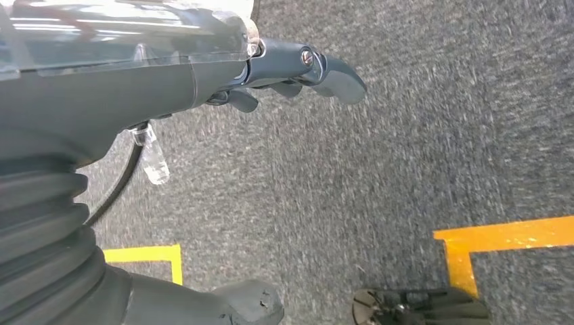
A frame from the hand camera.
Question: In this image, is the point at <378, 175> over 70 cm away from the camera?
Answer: No

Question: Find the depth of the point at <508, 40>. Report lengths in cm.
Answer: About 28.1 cm

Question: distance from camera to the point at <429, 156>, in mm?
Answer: About 309 mm

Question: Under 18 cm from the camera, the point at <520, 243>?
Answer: No

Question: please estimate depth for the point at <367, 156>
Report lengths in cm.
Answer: About 34.4 cm

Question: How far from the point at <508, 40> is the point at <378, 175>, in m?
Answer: About 0.181 m

